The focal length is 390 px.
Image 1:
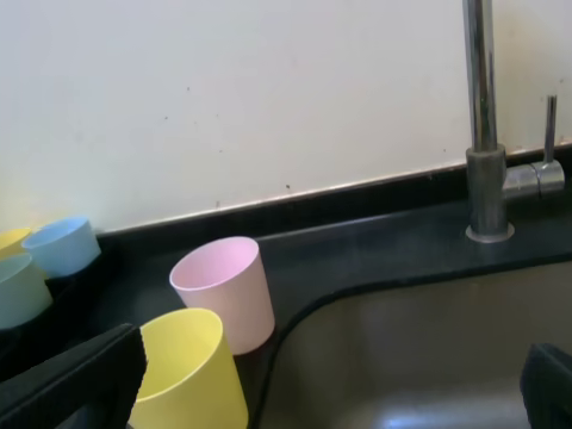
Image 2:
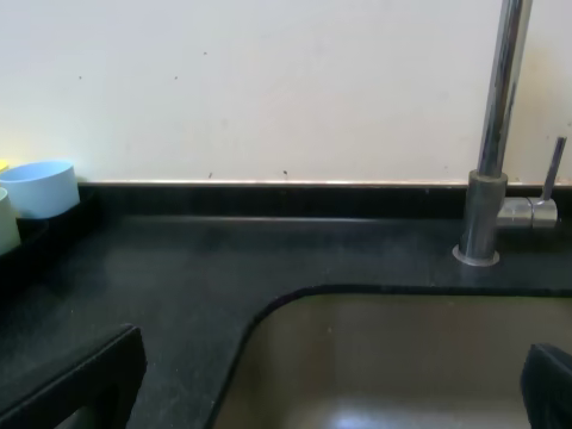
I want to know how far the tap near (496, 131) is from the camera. 35.4 cm
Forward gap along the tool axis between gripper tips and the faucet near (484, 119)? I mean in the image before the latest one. 28.8 cm
